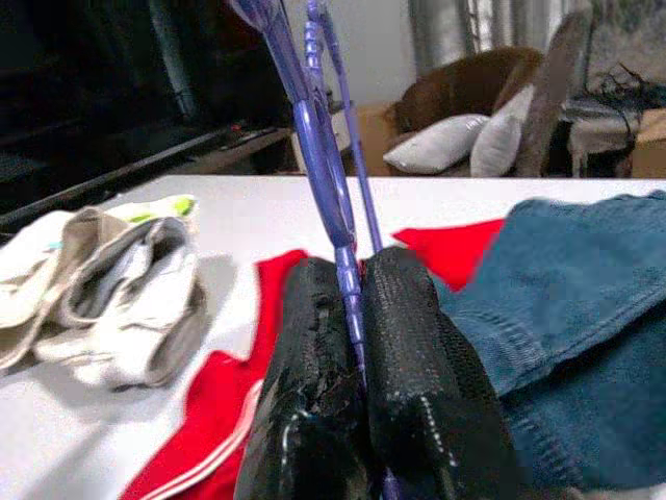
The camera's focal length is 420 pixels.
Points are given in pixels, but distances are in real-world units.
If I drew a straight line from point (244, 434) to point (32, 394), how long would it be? approximately 18.8 cm
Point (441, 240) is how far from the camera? approximately 38.6 cm
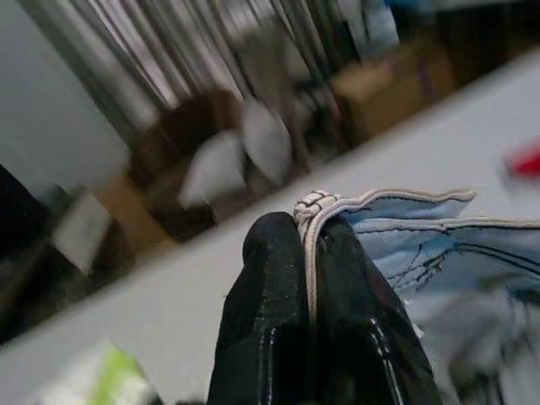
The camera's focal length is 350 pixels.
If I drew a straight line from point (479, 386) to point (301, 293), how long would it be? approximately 20.1 cm
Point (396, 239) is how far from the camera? approximately 11.0 cm
